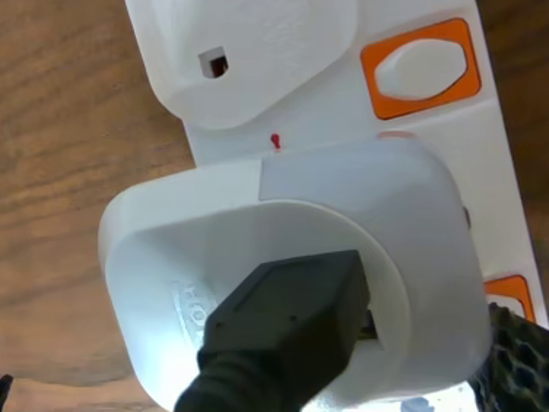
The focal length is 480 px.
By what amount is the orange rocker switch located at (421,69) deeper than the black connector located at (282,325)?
4.6 centimetres
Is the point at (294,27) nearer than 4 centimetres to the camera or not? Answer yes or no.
no
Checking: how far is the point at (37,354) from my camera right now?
17.4 centimetres
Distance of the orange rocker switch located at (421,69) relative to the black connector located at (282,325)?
6.7 centimetres
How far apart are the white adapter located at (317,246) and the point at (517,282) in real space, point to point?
5.7 centimetres
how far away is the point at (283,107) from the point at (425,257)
4.5 centimetres
